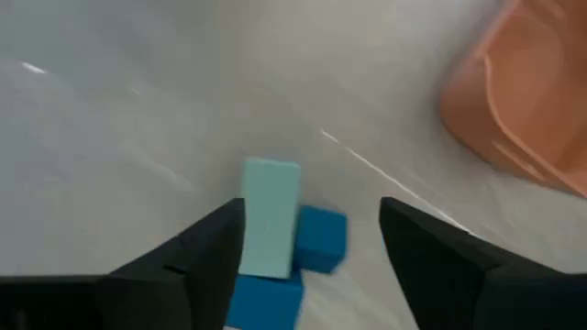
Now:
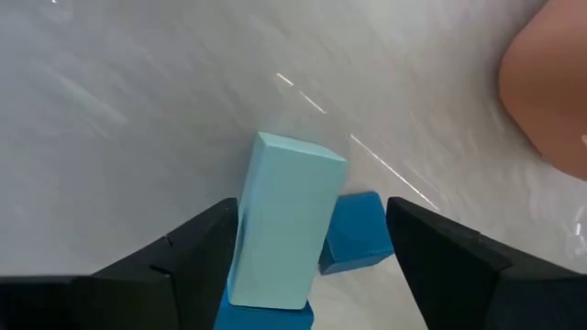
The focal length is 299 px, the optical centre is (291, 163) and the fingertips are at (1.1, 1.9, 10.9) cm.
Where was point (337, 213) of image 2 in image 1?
[303, 218]
